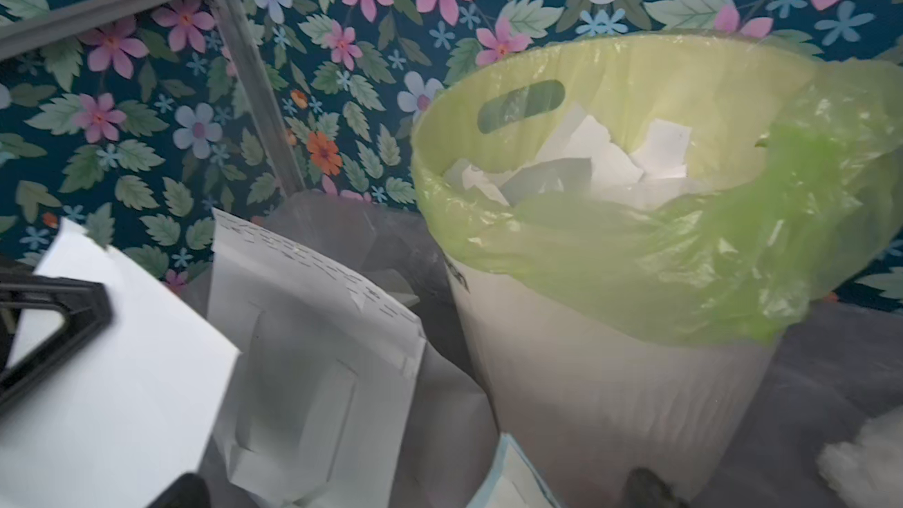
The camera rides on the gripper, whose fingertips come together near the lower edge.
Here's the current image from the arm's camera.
> How far are the fingers' ends from the small torn white paper scrap @ x=106, y=433, in inches?
5.3
